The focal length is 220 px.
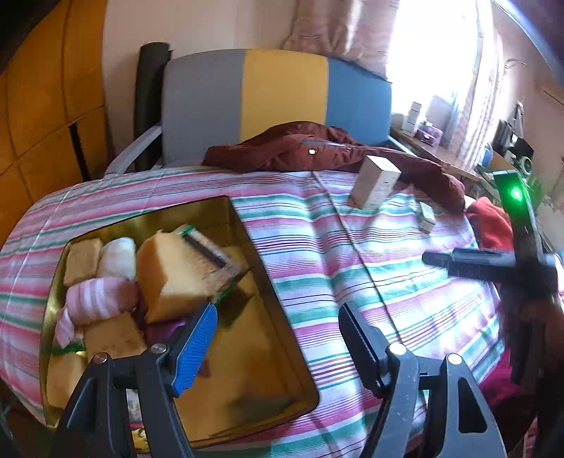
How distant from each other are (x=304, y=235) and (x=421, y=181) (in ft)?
1.438

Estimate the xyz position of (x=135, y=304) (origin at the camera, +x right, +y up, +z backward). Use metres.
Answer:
(-0.149, -0.062, -0.187)

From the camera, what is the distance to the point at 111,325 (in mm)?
153

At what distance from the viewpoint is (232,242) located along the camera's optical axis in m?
0.299

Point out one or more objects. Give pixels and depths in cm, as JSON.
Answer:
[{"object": "maroon jacket", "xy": [317, 152], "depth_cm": 43.8}, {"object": "snack packet", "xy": [212, 257], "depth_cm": 22.6}, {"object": "yellow sponge", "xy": [169, 275], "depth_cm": 16.7}, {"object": "gold tin", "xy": [264, 279], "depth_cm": 21.2}, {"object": "pink striped sock roll", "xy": [95, 296], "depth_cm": 15.0}]

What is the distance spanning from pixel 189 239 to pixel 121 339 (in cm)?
13.8

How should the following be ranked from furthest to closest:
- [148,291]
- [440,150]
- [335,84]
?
1. [440,150]
2. [335,84]
3. [148,291]

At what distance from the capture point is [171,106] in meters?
0.739

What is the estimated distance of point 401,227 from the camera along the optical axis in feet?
1.222

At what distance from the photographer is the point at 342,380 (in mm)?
181

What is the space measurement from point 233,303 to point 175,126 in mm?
924

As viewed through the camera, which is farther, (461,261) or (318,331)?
(318,331)

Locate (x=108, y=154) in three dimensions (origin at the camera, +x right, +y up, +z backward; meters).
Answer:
(-1.040, 0.568, -0.947)

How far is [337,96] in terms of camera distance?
2.607 feet

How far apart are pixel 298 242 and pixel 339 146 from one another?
314 mm

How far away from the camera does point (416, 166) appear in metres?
0.462

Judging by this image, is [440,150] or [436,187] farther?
[440,150]

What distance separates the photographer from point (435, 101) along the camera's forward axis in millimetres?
992
